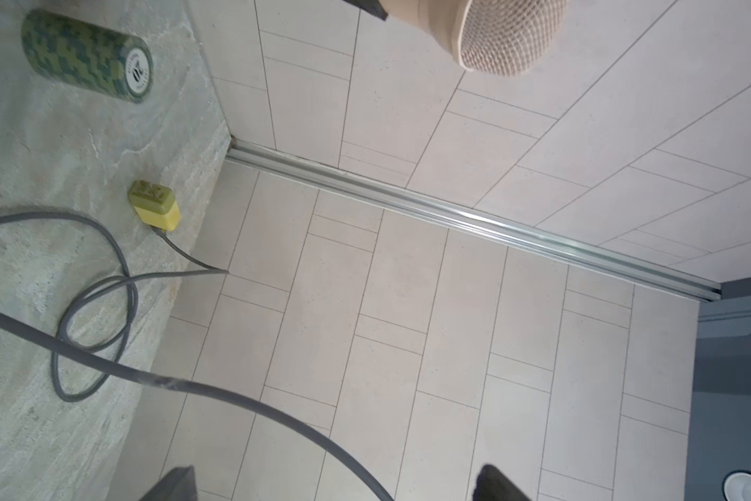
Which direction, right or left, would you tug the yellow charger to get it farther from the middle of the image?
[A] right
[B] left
B
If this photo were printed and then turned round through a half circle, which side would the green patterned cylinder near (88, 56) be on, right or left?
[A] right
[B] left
A
